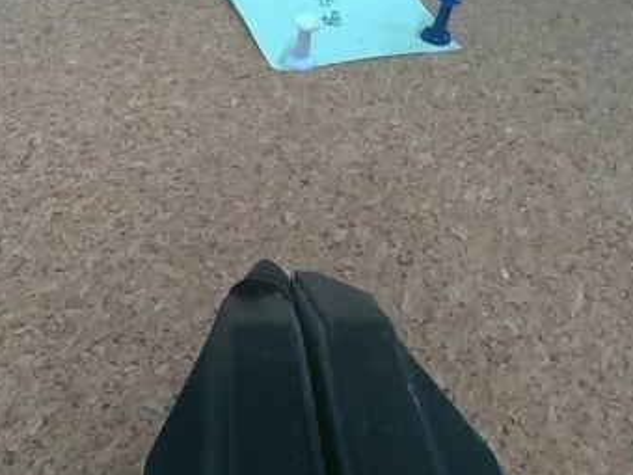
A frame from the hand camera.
(1) Estimate the camera's range to the spot at pixel (352, 297). Roughly is fine.
Solution: 9 centimeters
(2) What is the depth value of the spot at pixel (174, 21)? Roughly is fine.
Solution: 18 centimeters
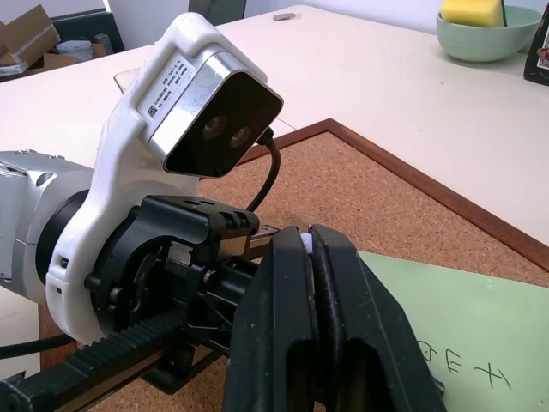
(3) Estimate the camera's range to the spot at pixel (64, 246). Roughly is fine.
Solution: 11 centimeters
(4) What is the depth value of the spot at pixel (160, 330)? Roughly is fine.
Solution: 10 centimeters
